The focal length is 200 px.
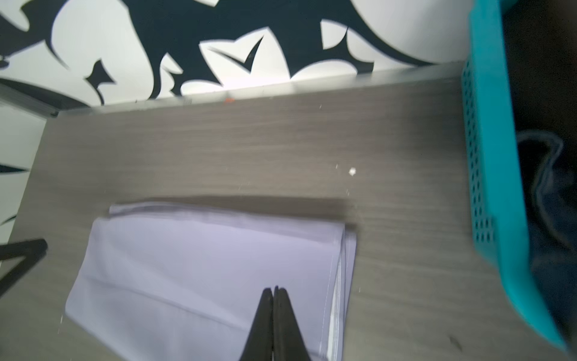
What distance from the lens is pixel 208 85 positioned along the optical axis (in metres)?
0.367

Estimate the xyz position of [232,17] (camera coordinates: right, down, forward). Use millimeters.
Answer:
(-56, -188, 248)

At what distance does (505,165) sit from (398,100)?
0.154 metres

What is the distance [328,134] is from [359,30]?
0.382ft

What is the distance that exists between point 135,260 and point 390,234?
383mm

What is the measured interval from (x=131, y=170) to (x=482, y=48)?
1.656ft

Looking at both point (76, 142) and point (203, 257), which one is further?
point (76, 142)

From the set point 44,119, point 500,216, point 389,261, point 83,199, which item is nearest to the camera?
point 500,216

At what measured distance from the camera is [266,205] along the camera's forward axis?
28.1 cm

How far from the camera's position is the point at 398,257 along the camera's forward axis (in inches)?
8.61

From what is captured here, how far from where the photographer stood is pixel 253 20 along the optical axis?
9.71 inches

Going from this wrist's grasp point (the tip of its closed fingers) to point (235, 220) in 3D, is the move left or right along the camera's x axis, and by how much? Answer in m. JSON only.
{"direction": "left", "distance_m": 0.063}

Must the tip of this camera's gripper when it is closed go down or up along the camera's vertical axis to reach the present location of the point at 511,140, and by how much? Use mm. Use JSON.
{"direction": "up", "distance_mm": 76}

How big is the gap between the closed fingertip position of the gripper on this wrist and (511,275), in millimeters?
137

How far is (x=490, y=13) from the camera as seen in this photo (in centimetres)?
15.6

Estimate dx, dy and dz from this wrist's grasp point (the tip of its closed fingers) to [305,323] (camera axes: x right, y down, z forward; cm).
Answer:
(3.1, 10.2, 13.8)

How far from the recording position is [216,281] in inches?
10.95

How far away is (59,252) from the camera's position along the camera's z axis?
403 mm

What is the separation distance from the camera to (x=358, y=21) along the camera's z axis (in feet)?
0.750

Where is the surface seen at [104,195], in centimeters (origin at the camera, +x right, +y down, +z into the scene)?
(-34.4, 2.6, 40.0)

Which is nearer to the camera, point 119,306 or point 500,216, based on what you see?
point 500,216

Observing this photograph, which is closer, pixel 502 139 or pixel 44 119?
pixel 502 139

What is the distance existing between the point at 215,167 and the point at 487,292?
1.146ft

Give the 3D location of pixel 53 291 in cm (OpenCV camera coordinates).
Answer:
(-42.9, 19.5, 38.4)

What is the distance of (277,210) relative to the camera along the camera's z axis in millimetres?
274

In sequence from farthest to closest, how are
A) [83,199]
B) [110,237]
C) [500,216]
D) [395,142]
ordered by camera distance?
[83,199] > [110,237] > [395,142] > [500,216]

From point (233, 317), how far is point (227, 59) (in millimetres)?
340
